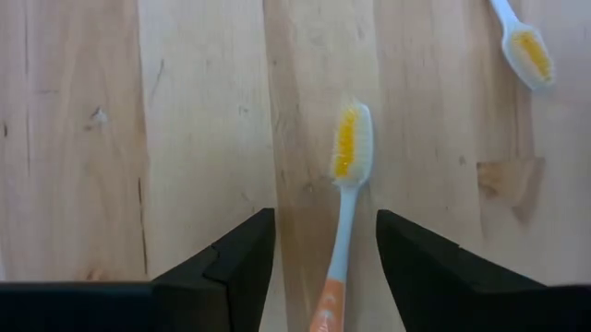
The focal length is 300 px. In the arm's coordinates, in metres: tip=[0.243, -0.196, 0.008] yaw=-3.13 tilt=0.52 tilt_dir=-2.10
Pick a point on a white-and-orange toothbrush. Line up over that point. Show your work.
White-and-orange toothbrush: at (343, 199)
Where the gripper would land: (320, 219)
Error right in the picture ≈ 0.010 m
Error up in the picture ≈ 0.008 m
Picture right, in the arm's axes = (cos(yaw), sin(yaw)) = (cos(-3.13), sin(-3.13)) = (-1.000, -0.012)
Picture up, in the arm's axes = (-sin(yaw), cos(yaw)) = (0.012, -1.000)
Move = error right × picture right + error up × picture up = 0.010 × (-1.000, -0.012) + 0.008 × (0.012, -1.000) = (-0.010, -0.008) m
Goal = tip + move = (0.243, -0.196) + (-0.010, -0.008) = (0.233, -0.204) m
Distance to move = √((-0.010)² + (-0.008)²) = 0.013 m
Lined up before moving (within 0.02 m)? 0.013 < 0.02, so yes
